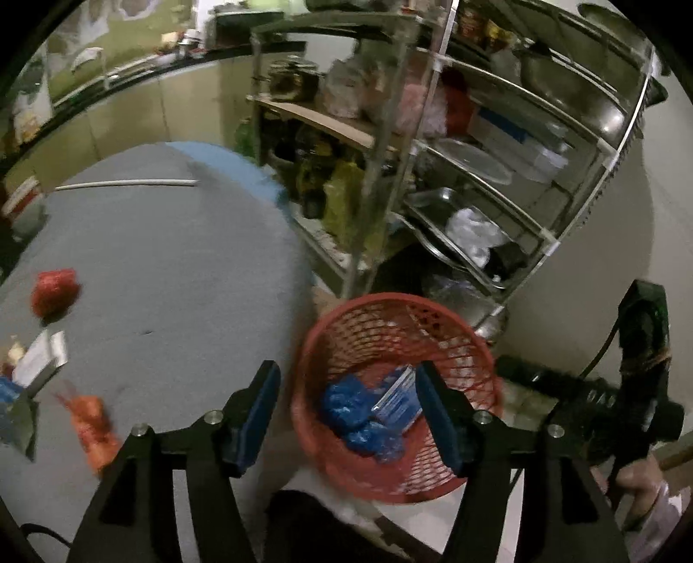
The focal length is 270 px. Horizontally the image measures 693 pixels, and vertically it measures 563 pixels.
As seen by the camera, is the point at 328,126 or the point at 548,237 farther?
the point at 328,126

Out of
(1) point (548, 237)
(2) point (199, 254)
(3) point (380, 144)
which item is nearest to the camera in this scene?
(2) point (199, 254)

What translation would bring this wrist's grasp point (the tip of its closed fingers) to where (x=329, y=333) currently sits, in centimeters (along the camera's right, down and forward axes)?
(-1.8, 0.7, 17.9)

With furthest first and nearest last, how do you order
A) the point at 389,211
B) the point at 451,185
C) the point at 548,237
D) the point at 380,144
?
1. the point at 451,185
2. the point at 389,211
3. the point at 380,144
4. the point at 548,237

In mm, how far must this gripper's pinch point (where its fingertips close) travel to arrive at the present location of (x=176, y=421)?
139

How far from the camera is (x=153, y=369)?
6.76 inches

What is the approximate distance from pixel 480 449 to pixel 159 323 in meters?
0.246

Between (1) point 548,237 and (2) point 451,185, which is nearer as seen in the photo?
(1) point 548,237

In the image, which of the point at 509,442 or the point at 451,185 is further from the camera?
the point at 451,185

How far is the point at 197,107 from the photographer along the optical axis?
3.190 ft

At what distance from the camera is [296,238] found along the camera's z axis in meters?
0.285

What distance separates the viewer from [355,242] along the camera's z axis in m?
0.673

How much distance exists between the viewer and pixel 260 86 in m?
0.681

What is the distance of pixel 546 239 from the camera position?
1.000 ft

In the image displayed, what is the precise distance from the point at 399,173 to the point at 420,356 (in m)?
0.350

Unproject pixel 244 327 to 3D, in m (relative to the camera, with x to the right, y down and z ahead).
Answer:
(-0.083, 0.024, 0.209)

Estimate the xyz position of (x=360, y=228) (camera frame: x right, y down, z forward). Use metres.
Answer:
(0.036, -0.167, 0.631)

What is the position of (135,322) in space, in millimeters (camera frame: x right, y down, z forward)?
(-195, 23, 191)

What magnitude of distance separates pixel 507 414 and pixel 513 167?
0.773 meters

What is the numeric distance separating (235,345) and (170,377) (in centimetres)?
6.3

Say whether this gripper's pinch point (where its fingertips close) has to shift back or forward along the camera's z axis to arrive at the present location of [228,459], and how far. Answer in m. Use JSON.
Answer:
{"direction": "back", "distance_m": 0.069}

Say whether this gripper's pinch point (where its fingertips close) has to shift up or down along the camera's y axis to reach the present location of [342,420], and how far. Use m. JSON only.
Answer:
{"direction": "down", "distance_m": 0.109}

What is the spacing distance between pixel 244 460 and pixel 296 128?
1121mm

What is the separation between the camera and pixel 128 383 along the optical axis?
0.522ft

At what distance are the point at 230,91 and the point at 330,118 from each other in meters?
0.965

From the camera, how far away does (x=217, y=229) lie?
270 millimetres

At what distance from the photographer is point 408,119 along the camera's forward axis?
0.405 metres
